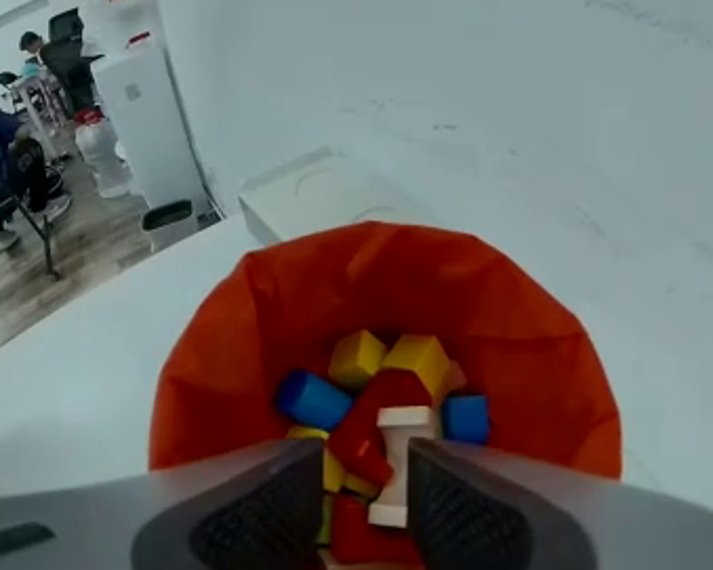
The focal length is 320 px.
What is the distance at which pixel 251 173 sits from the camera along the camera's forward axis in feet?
2.428

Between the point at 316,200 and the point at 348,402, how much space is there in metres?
0.231

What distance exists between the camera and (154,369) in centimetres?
29.4

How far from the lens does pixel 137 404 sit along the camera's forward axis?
270 millimetres

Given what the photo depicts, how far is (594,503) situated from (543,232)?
214mm

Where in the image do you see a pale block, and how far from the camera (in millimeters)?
[396, 453], 157 millimeters

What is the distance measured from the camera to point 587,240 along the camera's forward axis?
0.650ft

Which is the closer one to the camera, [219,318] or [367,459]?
[219,318]

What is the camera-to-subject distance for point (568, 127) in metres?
0.172

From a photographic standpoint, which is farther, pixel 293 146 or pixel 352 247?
pixel 293 146

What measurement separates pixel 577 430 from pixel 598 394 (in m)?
0.019

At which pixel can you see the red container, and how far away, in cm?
(543,360), 13.1 cm

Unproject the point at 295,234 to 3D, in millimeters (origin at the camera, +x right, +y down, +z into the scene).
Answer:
(-62, -51, 317)

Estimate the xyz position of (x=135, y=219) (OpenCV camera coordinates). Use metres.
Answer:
(-1.155, -0.341, 1.468)

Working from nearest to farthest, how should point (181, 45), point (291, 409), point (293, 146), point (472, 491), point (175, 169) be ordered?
point (472, 491) → point (291, 409) → point (293, 146) → point (181, 45) → point (175, 169)

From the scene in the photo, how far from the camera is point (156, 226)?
123.9cm

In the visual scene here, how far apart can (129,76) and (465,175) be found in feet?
4.221

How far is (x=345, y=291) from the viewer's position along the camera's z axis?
164 millimetres

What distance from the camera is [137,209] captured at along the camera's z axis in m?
1.520
